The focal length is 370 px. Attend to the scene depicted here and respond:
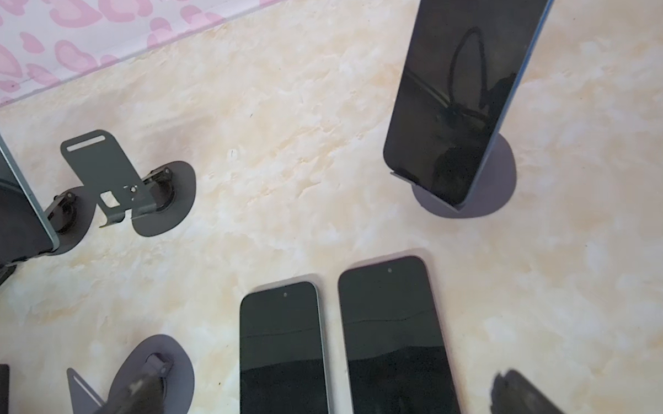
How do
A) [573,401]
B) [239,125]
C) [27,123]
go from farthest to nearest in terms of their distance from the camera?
[27,123] > [239,125] > [573,401]

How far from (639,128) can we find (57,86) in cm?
74.0

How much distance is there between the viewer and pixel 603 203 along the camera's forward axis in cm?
27.2

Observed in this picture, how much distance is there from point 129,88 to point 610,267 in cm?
56.9

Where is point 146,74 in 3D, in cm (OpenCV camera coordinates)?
(-26.2, -17.6, 50.6)

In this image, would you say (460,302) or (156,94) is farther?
(156,94)

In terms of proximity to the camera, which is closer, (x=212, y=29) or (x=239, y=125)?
(x=239, y=125)

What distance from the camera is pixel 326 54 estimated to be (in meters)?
0.415

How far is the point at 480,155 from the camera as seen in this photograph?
230mm

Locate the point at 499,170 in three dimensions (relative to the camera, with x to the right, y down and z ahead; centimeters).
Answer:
(13.5, -2.8, 30.2)

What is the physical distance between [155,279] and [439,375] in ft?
0.895

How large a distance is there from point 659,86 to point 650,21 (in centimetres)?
6.5

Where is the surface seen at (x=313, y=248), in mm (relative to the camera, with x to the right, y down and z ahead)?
(-16, 33, 327)

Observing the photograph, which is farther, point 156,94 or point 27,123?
point 27,123

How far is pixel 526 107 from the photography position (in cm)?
31.7

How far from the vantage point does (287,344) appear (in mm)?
292

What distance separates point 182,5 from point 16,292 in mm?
401

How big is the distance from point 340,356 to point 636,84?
1.014ft

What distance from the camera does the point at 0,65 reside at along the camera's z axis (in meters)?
0.575

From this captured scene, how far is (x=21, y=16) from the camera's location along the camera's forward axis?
508 mm

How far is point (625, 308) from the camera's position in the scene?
0.245 metres

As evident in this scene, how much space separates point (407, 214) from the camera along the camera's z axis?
0.313m

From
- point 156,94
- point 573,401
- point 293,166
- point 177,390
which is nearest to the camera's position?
point 573,401
